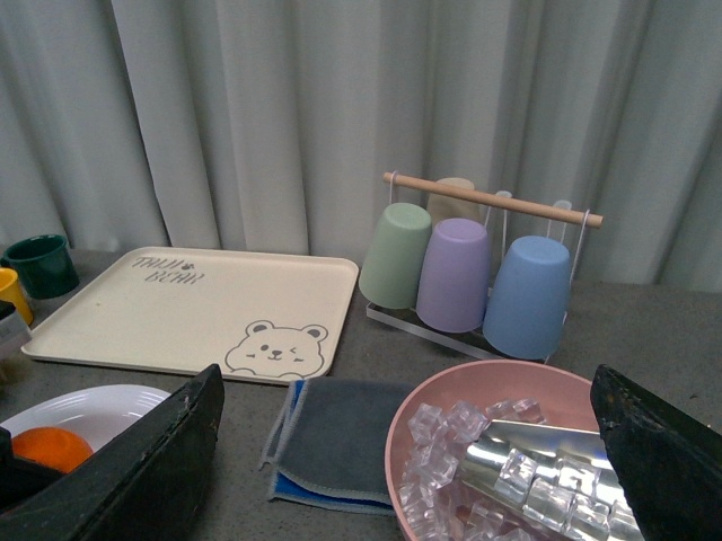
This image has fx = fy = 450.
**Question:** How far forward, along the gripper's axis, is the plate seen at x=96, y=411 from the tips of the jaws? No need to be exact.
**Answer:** Around 23 centimetres

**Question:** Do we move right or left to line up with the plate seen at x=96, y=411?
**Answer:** Left

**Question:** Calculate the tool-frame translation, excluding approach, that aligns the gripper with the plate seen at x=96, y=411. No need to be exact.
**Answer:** Left: 26 centimetres and down: 26 centimetres

